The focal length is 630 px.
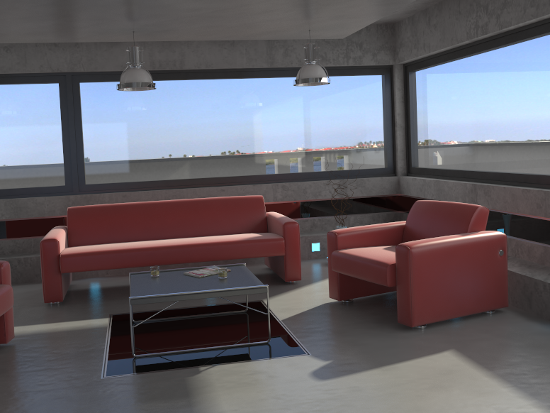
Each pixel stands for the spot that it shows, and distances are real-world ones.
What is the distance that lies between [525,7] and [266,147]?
12.0 feet

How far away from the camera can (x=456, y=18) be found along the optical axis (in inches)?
266

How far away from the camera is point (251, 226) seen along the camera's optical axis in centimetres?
721

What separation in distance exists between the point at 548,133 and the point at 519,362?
248cm

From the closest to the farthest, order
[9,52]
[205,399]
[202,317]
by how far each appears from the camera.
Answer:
[205,399]
[202,317]
[9,52]

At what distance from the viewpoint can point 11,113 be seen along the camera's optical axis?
748 cm

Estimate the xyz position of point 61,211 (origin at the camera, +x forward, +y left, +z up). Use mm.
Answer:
(7574, 2601, -56)

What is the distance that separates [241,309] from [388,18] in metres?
4.34

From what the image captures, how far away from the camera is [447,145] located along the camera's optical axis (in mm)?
7554

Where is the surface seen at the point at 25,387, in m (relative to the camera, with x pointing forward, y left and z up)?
(4.02, 1.60, -1.15)

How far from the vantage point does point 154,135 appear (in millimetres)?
7888

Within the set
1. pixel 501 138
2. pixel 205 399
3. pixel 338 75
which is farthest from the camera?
pixel 338 75

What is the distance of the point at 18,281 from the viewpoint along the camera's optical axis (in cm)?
723

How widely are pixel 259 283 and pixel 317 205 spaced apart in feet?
11.8

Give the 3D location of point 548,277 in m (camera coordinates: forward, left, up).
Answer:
(5.20, -2.22, -0.57)

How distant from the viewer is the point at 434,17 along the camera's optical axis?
723cm

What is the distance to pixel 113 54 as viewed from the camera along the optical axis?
24.8ft

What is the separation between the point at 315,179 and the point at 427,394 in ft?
16.0

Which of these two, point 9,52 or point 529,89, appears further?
point 9,52

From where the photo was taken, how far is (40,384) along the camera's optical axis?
13.3 ft

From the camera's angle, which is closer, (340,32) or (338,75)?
(340,32)

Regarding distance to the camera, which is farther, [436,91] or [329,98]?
[329,98]

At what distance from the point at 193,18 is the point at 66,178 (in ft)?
10.1
